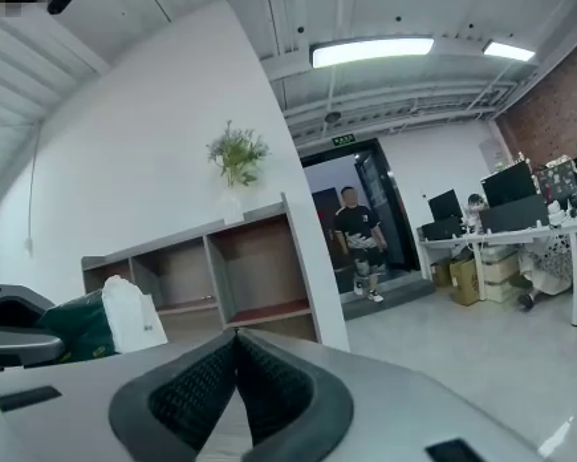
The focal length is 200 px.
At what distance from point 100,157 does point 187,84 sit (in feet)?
2.039

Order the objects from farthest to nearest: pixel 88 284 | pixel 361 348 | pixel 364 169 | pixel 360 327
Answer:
pixel 364 169, pixel 360 327, pixel 361 348, pixel 88 284

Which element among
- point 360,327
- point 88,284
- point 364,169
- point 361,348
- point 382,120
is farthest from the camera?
point 364,169

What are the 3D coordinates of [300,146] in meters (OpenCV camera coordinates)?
(0.227, -1.362, 3.174)

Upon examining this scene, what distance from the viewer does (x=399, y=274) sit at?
3.374 meters

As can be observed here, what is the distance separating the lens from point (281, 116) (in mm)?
729

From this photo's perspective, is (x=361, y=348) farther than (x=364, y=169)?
No

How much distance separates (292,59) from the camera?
5.235 feet

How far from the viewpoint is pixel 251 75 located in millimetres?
759

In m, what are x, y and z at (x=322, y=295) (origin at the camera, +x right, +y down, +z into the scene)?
(0.118, 0.210, 0.654)

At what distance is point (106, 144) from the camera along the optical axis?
75.1cm

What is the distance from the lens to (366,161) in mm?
3871

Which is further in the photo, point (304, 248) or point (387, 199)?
point (387, 199)

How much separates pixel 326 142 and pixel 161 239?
309.3cm

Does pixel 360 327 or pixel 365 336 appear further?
pixel 360 327

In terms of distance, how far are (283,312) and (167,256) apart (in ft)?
1.594

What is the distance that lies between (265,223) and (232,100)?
0.569 metres

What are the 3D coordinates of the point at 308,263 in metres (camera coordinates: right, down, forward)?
(0.067, 0.107, 0.666)

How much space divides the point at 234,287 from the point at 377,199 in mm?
3754

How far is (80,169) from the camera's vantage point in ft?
2.446

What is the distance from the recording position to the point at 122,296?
0.144 m

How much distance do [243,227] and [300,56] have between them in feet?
6.396

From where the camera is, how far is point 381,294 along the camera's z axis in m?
3.205
